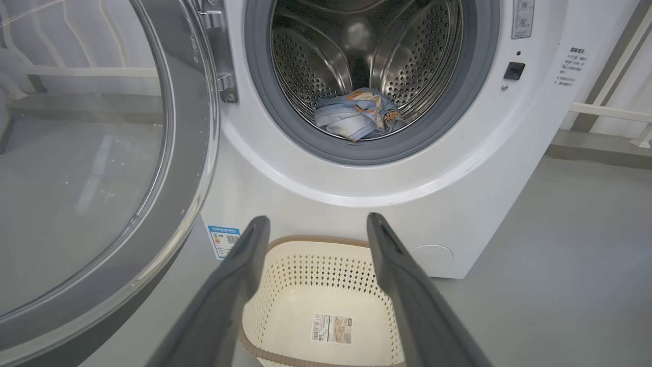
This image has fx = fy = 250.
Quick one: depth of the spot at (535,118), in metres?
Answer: 0.329 m
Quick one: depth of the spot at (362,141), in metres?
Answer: 0.428 m
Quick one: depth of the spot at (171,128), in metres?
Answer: 0.247 m
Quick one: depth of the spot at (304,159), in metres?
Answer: 0.412 m
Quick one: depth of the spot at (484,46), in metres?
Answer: 0.299 m
